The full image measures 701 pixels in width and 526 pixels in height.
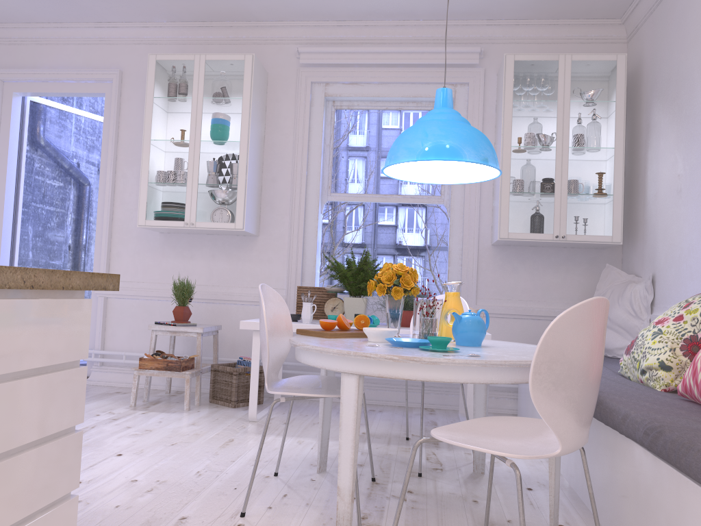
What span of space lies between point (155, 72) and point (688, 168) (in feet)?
12.0

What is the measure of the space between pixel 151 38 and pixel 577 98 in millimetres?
3361

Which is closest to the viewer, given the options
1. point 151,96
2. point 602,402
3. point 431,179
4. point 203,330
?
point 602,402

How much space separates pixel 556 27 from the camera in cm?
457

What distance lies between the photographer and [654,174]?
153 inches

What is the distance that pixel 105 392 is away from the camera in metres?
4.50

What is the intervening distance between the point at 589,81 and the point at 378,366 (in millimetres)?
3102

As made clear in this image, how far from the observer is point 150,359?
4009 millimetres

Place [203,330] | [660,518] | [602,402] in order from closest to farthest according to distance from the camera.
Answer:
[660,518] < [602,402] < [203,330]

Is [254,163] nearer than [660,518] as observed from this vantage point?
No

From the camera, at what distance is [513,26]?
181 inches

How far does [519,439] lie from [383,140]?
11.4ft

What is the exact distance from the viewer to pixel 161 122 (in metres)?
4.51

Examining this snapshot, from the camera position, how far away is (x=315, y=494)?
246cm

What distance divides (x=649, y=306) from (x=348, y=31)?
298 cm

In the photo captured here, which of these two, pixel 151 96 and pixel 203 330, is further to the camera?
pixel 151 96

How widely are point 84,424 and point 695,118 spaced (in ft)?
12.5

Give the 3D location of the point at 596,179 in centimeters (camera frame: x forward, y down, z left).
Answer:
(412, -57, -167)

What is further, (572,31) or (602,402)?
(572,31)

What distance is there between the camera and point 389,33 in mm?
4737

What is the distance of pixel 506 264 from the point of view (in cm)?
455

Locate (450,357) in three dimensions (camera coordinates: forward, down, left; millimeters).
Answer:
(1971, 306, -323)

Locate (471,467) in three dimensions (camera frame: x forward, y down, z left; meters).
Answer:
(2.97, 1.00, -0.59)
